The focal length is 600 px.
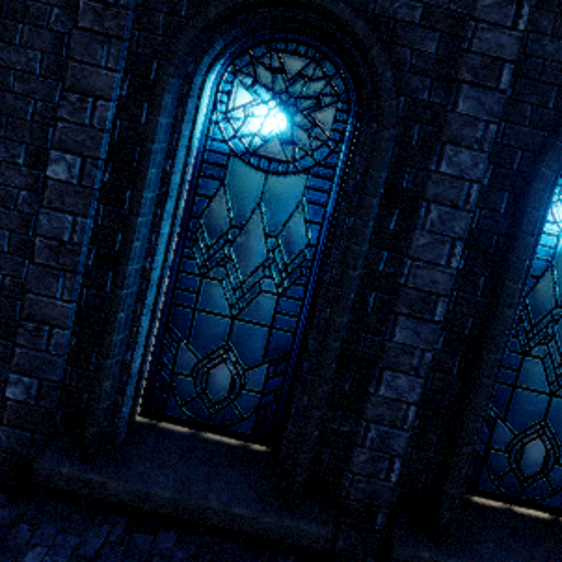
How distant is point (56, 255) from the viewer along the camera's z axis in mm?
5072

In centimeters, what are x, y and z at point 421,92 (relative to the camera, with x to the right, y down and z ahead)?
(112, -151, 448)

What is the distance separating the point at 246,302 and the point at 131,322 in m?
1.01

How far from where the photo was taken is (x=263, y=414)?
5830 millimetres

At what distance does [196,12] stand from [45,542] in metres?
4.41

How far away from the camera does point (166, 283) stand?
554 cm

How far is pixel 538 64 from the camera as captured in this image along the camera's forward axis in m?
4.34

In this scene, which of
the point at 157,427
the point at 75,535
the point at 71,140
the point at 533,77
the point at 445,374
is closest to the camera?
the point at 533,77

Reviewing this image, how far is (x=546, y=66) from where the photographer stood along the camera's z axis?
4339mm

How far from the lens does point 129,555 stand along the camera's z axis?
540 centimetres

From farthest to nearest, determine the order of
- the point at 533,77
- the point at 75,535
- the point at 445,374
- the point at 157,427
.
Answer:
the point at 157,427 > the point at 75,535 > the point at 445,374 > the point at 533,77

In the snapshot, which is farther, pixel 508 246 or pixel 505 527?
pixel 505 527

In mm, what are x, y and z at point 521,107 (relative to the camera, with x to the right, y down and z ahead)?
(1918, -1386, 4447)

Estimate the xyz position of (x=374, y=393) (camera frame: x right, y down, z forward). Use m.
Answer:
(0.81, 0.91, 5.18)

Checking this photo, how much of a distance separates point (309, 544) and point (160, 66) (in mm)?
4052

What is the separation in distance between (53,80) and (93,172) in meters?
0.80

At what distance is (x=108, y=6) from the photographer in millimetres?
4447

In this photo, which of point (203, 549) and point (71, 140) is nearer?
point (71, 140)

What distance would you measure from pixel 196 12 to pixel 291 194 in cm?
171

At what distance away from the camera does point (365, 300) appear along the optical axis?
5022 mm

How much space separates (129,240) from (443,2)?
10.1 ft

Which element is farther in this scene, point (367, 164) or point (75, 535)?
point (75, 535)

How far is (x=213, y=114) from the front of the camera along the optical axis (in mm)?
5064
